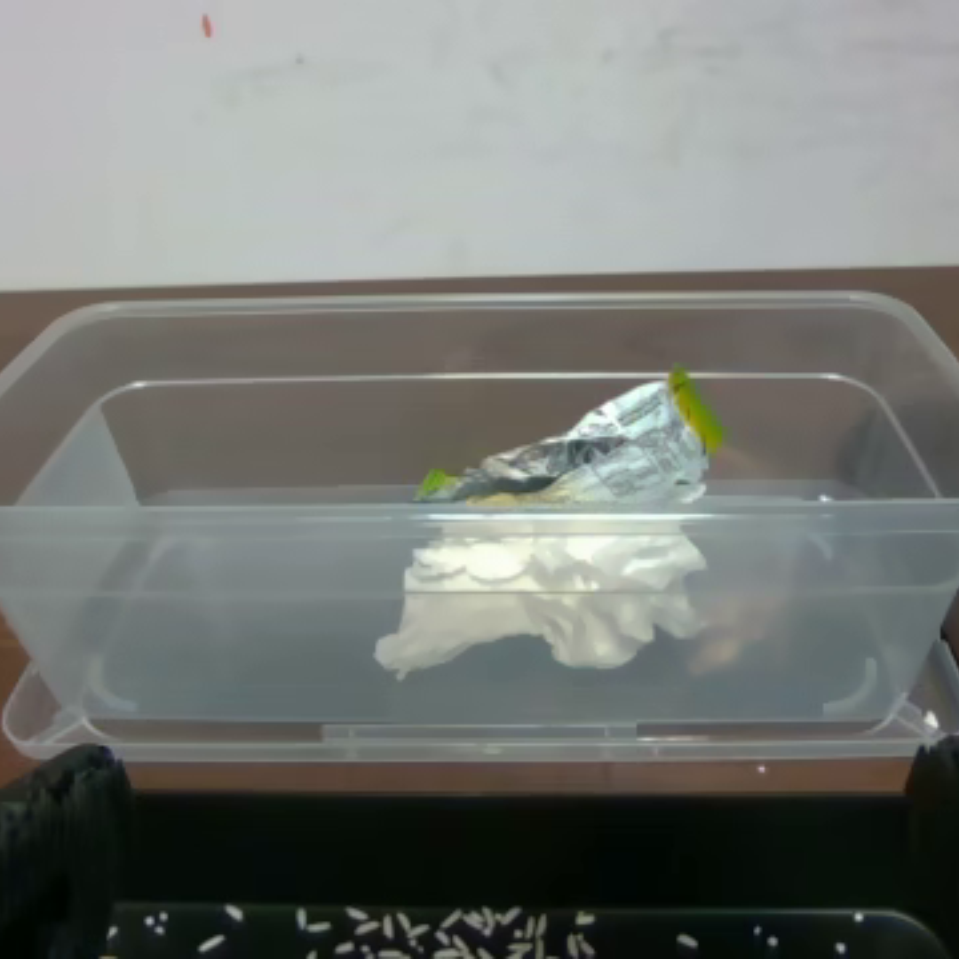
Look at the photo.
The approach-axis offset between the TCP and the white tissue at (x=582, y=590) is 5.4 inches.
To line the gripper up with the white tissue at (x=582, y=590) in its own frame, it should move 0.8 inches right and 2.5 inches down.
